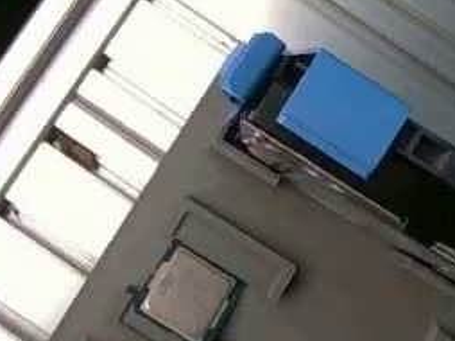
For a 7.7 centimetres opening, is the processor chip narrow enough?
yes

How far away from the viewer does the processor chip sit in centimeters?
30.6 centimetres

